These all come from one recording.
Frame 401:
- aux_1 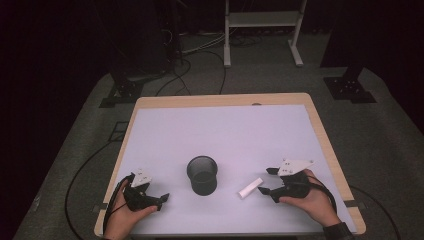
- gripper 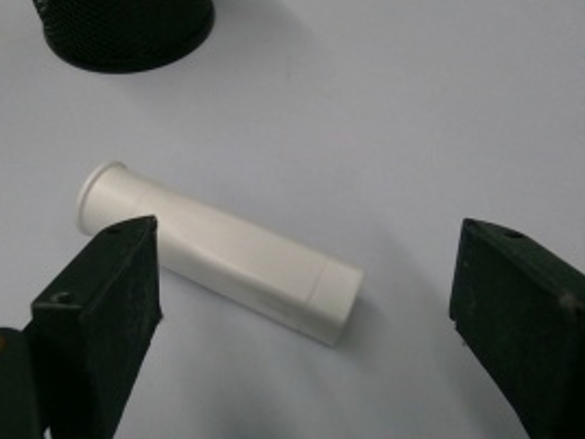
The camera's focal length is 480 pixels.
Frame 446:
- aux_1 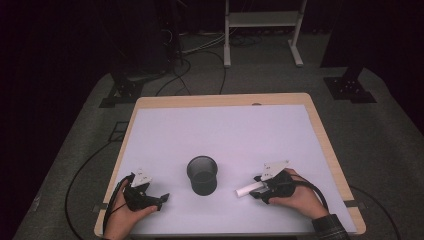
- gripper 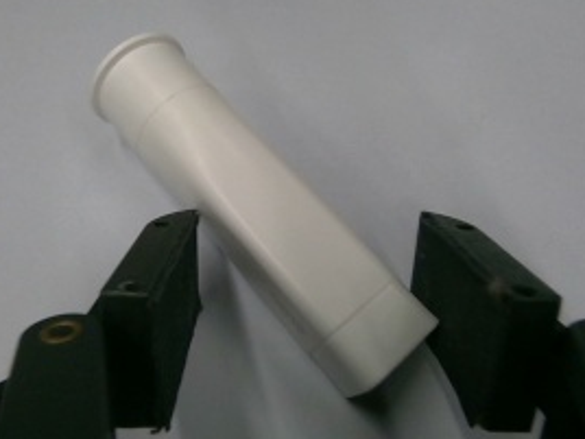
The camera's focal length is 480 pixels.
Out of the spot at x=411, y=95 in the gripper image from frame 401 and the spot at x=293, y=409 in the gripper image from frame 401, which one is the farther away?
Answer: Looking at the spot at x=411, y=95 in the gripper image from frame 401 and the spot at x=293, y=409 in the gripper image from frame 401, the one further back is the spot at x=411, y=95 in the gripper image from frame 401.
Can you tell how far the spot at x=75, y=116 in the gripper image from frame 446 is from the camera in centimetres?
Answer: Along the camera's viewing axis, the spot at x=75, y=116 in the gripper image from frame 446 is 12.5 cm out.
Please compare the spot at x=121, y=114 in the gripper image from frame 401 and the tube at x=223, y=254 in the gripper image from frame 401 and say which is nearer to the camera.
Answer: The spot at x=121, y=114 in the gripper image from frame 401 and the tube at x=223, y=254 in the gripper image from frame 401 differ in depth, and the closer of them is the tube at x=223, y=254 in the gripper image from frame 401.
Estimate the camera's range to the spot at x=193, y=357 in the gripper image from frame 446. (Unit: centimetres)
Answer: The spot at x=193, y=357 in the gripper image from frame 446 sits 10.3 cm from the camera.
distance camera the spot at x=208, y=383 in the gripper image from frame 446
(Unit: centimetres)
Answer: The range from the camera to the spot at x=208, y=383 in the gripper image from frame 446 is 10.1 cm.
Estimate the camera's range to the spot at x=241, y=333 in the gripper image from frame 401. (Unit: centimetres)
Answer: The distance between the lens and the spot at x=241, y=333 in the gripper image from frame 401 is 14.6 cm.
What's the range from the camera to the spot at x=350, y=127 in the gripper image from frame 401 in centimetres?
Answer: From the lens, the spot at x=350, y=127 in the gripper image from frame 401 is about 19.7 cm away.
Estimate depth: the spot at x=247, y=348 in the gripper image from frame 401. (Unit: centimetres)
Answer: The distance from the camera to the spot at x=247, y=348 in the gripper image from frame 401 is 14.3 cm.
